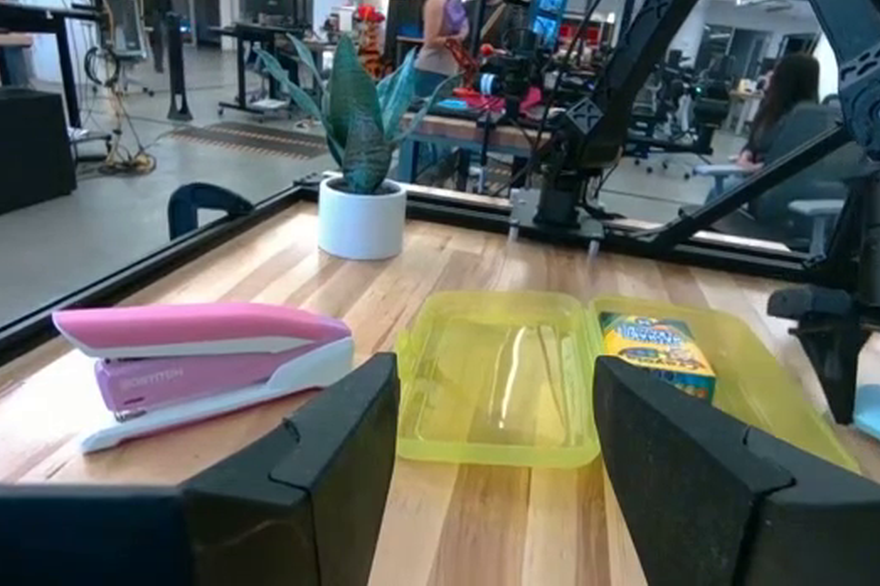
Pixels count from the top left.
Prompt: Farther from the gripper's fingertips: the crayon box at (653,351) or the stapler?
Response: The crayon box.

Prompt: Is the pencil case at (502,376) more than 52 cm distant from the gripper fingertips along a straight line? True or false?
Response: False.

